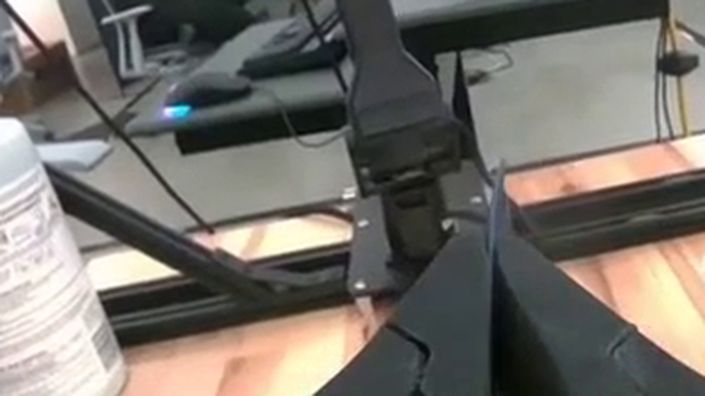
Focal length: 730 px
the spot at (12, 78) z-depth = 4.512 m
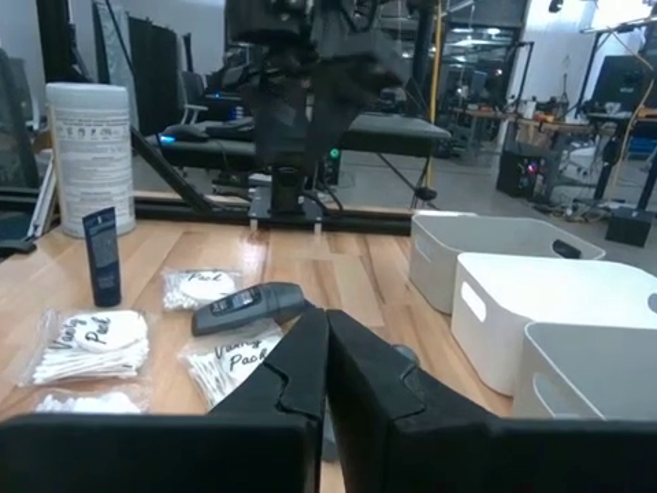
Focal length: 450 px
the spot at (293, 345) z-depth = 0.082 m
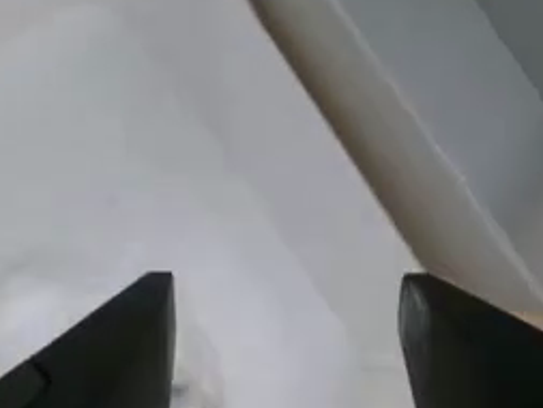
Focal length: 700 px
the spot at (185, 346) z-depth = 0.220 m
